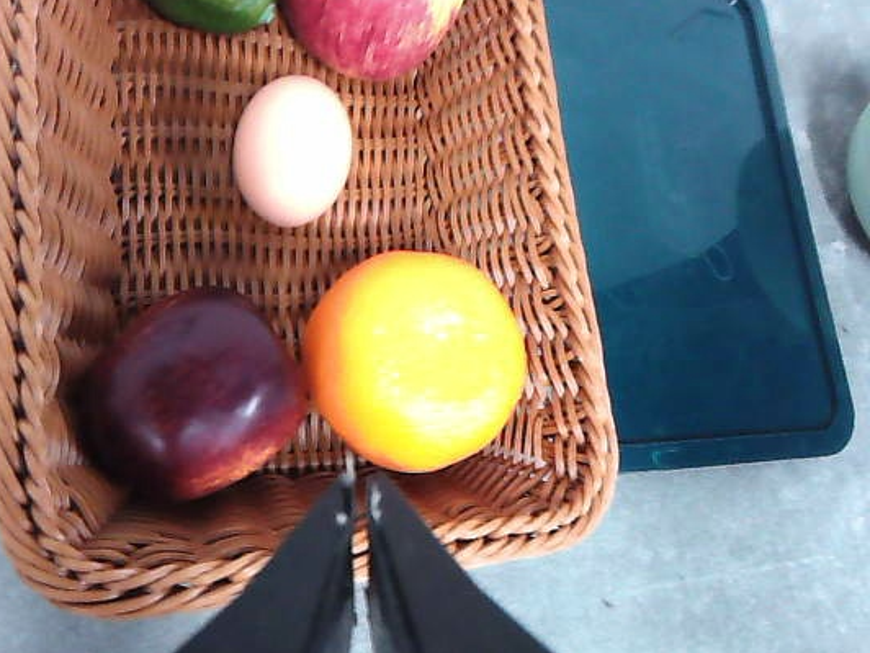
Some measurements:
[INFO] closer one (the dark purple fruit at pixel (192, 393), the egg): The dark purple fruit
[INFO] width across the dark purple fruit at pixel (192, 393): 6.5cm
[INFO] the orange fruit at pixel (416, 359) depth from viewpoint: 23.9cm
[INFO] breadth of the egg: 4.4cm
